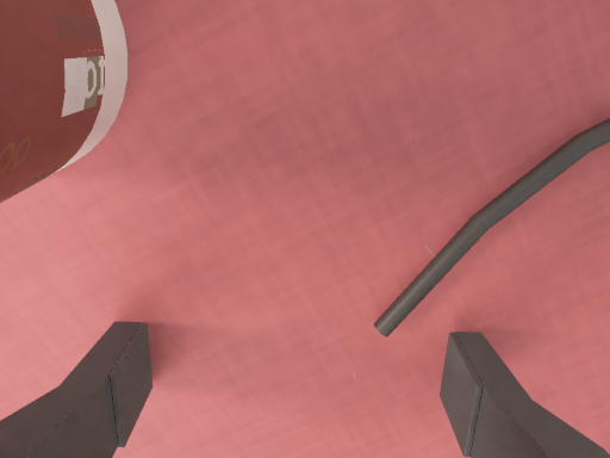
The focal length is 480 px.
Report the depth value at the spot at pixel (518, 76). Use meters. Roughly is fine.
~0.12 meters
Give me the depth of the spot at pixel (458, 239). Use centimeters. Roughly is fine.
~13 centimeters
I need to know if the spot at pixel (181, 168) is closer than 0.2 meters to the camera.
yes
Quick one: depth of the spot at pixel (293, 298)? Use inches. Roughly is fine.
~5 inches
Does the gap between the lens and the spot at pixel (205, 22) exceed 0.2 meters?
no
